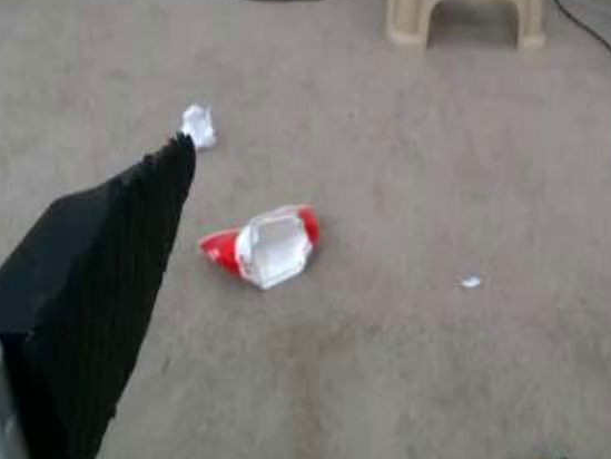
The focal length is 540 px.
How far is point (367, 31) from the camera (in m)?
1.286
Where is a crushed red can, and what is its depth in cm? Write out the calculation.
Position in the image: (267, 252)
Edge pixels: (223, 268), (318, 229)
Size in pixels = sqrt((318 - 223)^2 + (268 - 229)^2) = 103 px
Real size: about 13.2 cm
Distance from the camera = focal length * real size / size in pixels = 540 * 13.2 / 103 = 69.2 cm
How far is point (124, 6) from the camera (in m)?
1.320
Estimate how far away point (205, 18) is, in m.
1.305
